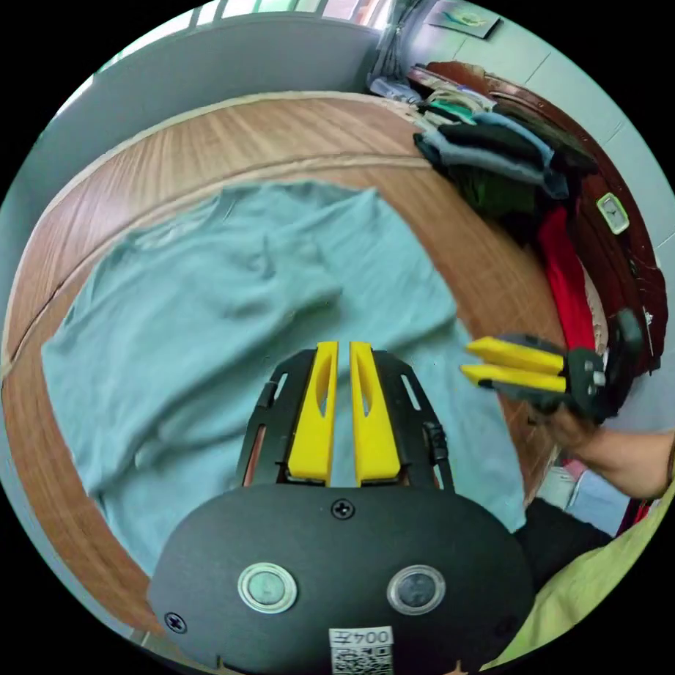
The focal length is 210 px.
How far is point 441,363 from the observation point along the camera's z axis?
0.778 ft

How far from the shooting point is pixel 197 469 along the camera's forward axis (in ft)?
0.488

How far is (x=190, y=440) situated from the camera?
0.487 ft

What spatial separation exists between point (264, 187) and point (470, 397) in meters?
0.413

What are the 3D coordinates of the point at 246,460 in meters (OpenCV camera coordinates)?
(-0.033, 0.043, 0.061)

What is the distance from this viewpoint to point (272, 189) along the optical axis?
252 millimetres

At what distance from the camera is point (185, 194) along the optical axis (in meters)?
0.243

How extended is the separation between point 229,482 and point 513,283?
581mm

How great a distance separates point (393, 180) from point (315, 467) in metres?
0.472

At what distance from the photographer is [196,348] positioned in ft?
0.566

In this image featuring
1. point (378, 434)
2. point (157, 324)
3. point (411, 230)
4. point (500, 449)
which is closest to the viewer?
point (378, 434)

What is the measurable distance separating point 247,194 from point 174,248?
126 millimetres

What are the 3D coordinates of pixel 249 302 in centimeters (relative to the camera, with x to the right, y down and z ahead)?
(-8.5, -3.5, 18.8)

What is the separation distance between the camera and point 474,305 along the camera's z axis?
295 millimetres

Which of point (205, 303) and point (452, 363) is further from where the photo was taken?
point (452, 363)

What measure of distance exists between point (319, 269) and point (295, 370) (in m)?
0.164

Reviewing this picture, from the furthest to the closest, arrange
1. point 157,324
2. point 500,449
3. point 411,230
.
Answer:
point 411,230 > point 500,449 > point 157,324

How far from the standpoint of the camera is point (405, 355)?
0.749 ft

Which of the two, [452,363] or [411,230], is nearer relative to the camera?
[452,363]

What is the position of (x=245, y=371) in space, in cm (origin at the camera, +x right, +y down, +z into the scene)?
(-8.7, 3.1, 18.4)

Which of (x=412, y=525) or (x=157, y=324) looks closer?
(x=412, y=525)

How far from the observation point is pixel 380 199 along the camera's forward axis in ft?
0.930

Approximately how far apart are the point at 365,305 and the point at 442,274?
16.0 cm
